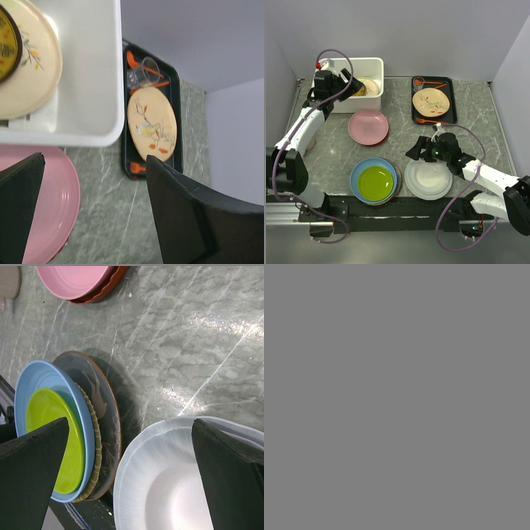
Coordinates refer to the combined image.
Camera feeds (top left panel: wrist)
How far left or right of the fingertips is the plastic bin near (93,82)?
0.010 m to the left
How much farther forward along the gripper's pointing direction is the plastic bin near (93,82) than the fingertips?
0.178 m
